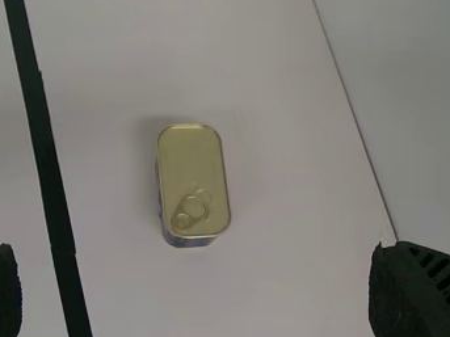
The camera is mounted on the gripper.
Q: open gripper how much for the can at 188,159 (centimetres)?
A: 5.5 cm
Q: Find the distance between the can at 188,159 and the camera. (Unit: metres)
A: 0.436 m
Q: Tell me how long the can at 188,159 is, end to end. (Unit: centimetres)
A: 10.3 cm
